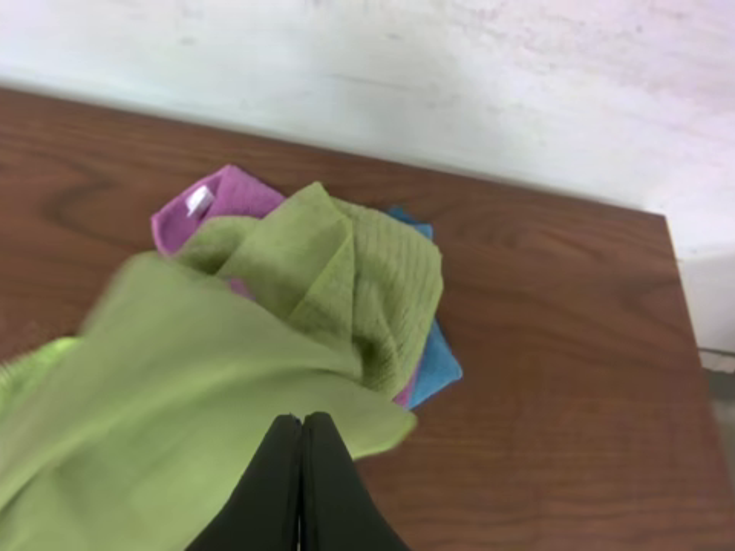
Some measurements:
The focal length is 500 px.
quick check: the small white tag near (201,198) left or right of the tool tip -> Left, that's it.
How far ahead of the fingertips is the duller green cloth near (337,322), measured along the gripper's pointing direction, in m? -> 0.181 meters or so.
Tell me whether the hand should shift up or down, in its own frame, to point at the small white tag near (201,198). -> In the gripper frame, the vertical direction toward the small white tag near (201,198) is down.
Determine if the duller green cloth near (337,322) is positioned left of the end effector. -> No
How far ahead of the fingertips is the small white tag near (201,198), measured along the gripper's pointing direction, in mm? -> 282 millimeters or so.
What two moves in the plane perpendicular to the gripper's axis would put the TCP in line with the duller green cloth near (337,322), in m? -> It's 0.021 meters to the right and 0.075 meters down.
